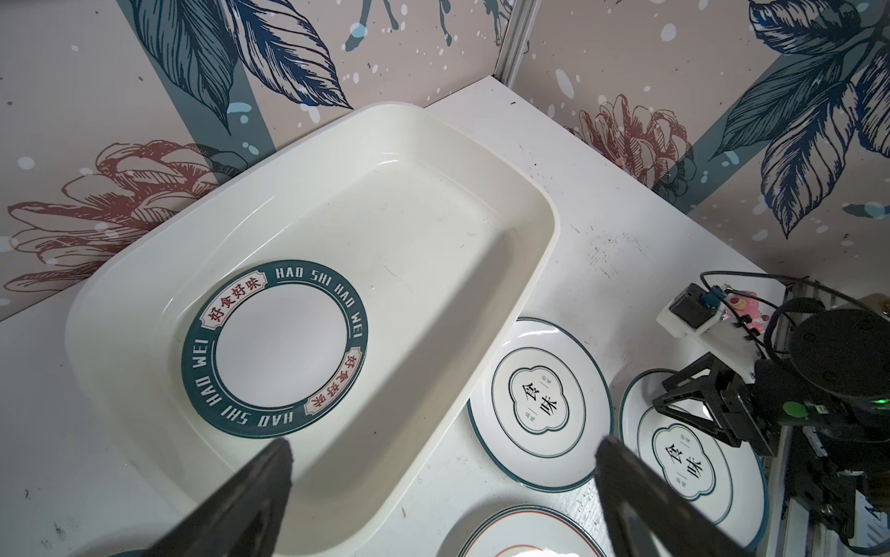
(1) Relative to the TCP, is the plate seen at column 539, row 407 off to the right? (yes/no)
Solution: yes
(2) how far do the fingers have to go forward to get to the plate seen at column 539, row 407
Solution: about 204 millimeters
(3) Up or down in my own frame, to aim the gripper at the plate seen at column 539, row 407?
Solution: down
